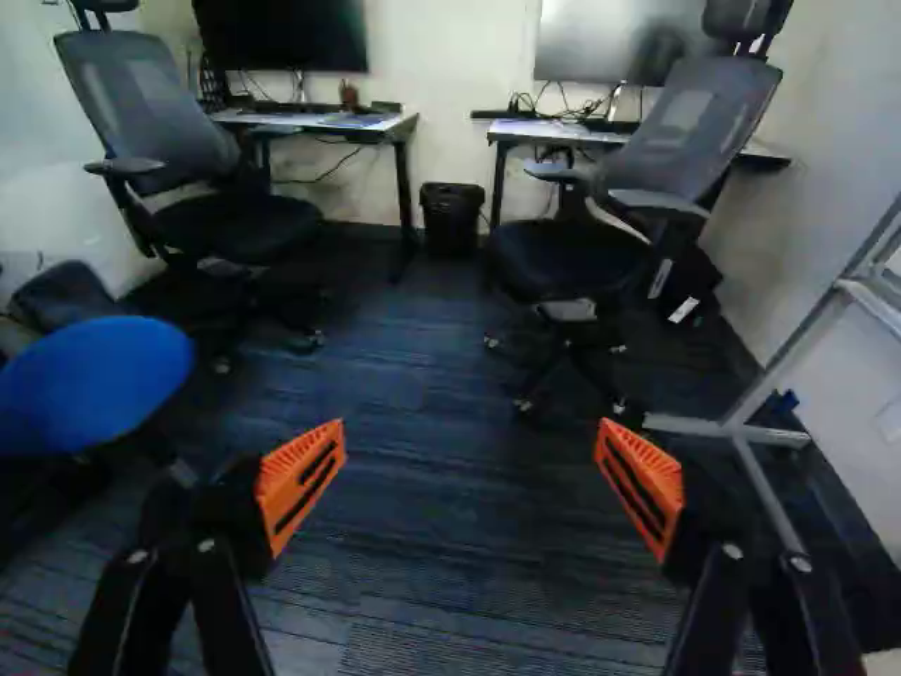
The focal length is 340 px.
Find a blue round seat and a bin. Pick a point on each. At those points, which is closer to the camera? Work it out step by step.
Blue round seat: pixel (92, 385), depth ≈ 55.6 cm
Bin: pixel (451, 217), depth ≈ 195.1 cm
Depths: 55.6 < 195.1
Closer to the camera: blue round seat
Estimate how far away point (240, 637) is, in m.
0.080
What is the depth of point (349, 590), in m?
0.816
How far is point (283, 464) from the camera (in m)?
0.137
